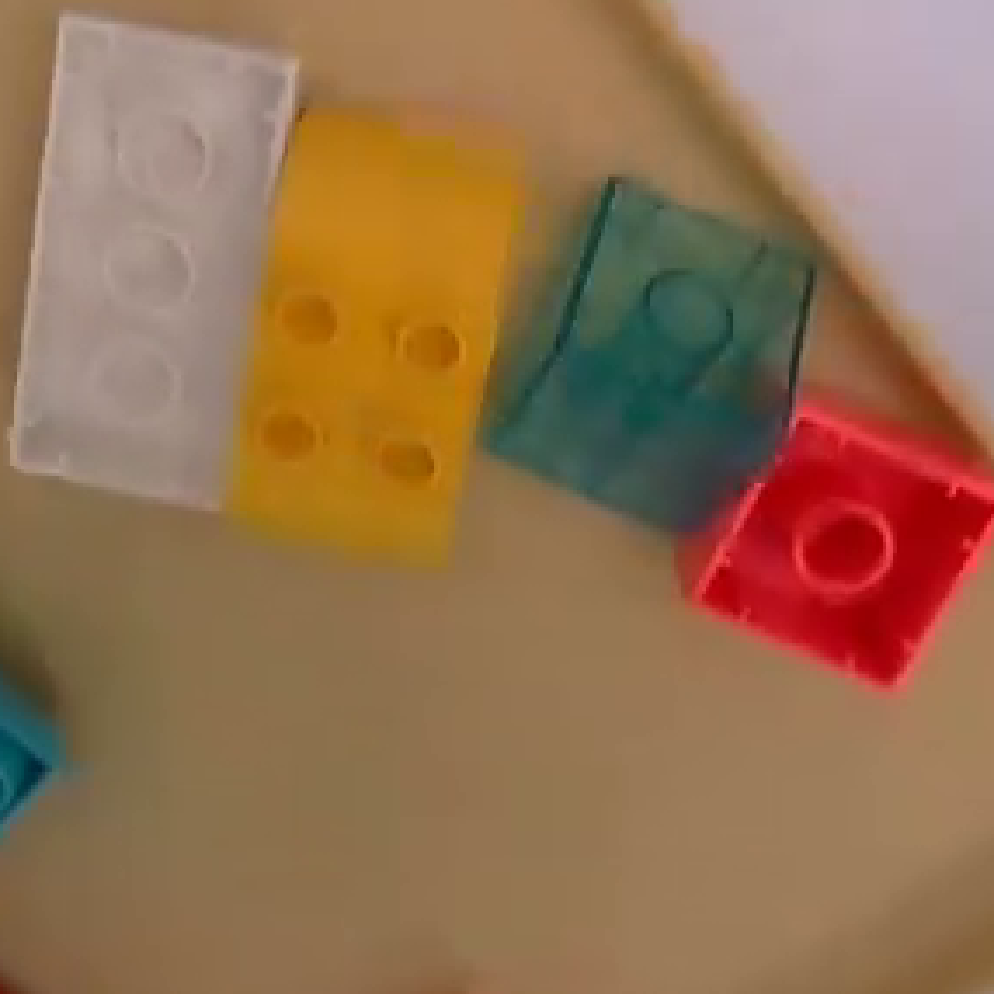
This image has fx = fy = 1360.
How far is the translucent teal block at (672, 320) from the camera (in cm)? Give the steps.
Real size ~ 4.3 cm
Edges: (599, 503), (715, 216)
Size in the image = sqrt((715 - 599)**2 + (503 - 216)**2) = 310 px
Distance = focal length * real size / size in the image = 1360 * 4.3 / 310 = 18.9 cm
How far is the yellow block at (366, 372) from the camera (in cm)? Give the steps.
Real size ~ 5.7 cm
Edges: (336, 543), (411, 129)
Size in the image = sqrt((411 - 336)**2 + (543 - 129)**2) = 421 px
Distance = focal length * real size / size in the image = 1360 * 5.7 / 421 = 18.4 cm
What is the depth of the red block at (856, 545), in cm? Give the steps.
Real size ~ 3.1 cm
Edges: (747, 491), (949, 592)
Size in the image = sqrt((949 - 747)**2 + (592 - 491)**2) = 226 px
Distance = focal length * real size / size in the image = 1360 * 3.1 / 226 = 18.7 cm
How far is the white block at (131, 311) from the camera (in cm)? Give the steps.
Real size ~ 6.5 cm
Edges: (99, 485), (183, 37)
Size in the image = sqrt((183 - 99)**2 + (485 - 37)**2) = 456 px
Distance = focal length * real size / size in the image = 1360 * 6.5 / 456 = 19.4 cm
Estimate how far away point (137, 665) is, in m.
0.22
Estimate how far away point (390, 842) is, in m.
0.22
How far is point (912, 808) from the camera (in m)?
0.21
